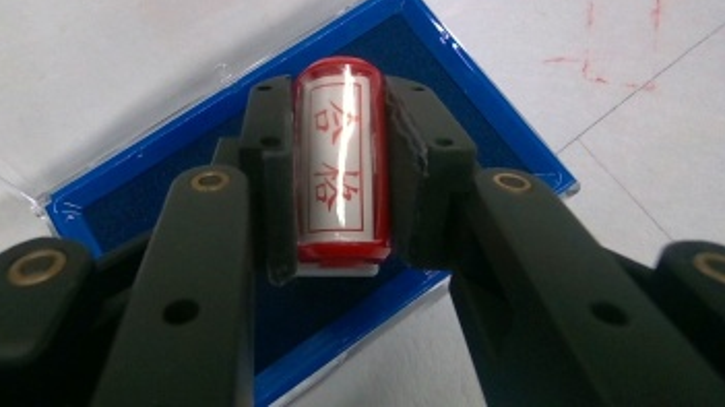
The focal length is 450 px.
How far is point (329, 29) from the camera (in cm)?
14.1
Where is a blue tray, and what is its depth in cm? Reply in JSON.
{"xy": [104, 209], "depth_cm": 13.3}
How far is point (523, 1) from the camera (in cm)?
16.1
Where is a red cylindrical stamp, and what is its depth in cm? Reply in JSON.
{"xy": [343, 244], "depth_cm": 9.7}
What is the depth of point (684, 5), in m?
0.158
